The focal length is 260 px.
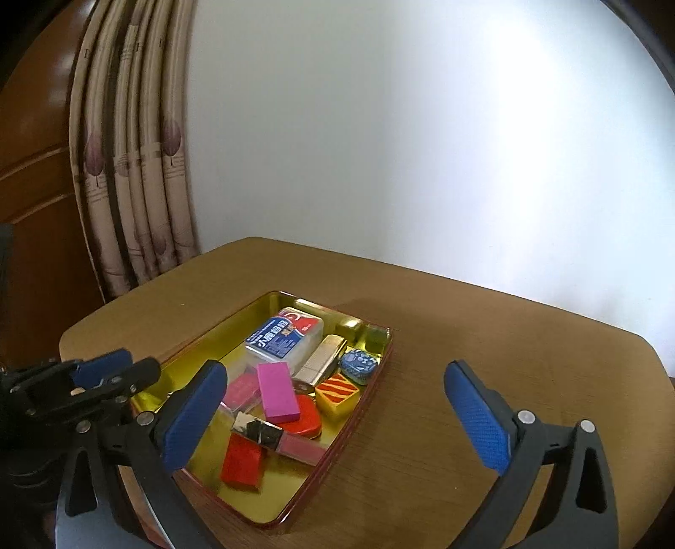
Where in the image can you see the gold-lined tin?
[371, 382]

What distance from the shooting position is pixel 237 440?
18.2cm

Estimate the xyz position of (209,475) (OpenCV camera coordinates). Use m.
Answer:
(-0.107, 0.160, 0.162)

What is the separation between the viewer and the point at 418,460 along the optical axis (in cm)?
18.4

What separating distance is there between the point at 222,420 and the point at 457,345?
0.299 metres

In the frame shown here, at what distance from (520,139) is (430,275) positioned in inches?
13.08

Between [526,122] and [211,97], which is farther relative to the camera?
[211,97]

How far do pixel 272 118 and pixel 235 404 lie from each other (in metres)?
0.599

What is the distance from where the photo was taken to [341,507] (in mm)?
149

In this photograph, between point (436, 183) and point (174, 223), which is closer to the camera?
point (436, 183)

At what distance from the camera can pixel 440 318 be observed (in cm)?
37.4

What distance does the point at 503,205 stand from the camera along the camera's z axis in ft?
1.272

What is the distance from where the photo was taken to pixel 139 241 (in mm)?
659

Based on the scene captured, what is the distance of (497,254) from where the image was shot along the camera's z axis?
1.419 feet

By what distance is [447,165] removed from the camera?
0.407 meters

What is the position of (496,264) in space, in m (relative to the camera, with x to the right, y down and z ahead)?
(0.324, -0.047, 0.443)

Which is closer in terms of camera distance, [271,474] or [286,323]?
[271,474]

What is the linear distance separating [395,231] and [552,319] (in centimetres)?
37.0
